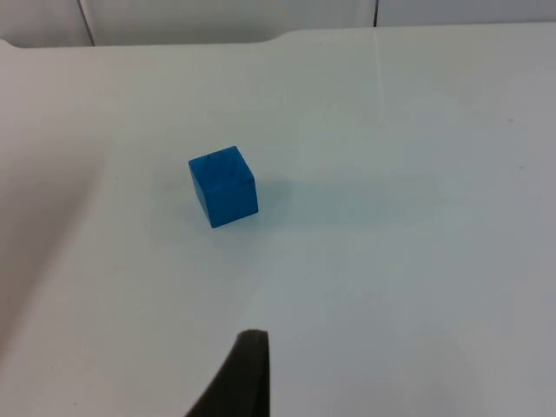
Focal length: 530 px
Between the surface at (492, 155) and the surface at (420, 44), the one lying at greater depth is the surface at (420, 44).
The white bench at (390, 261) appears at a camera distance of 47.2 cm.
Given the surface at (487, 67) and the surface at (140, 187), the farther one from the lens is the surface at (487, 67).
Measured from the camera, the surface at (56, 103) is 65.3 cm away.
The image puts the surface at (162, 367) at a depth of 41.8 cm.
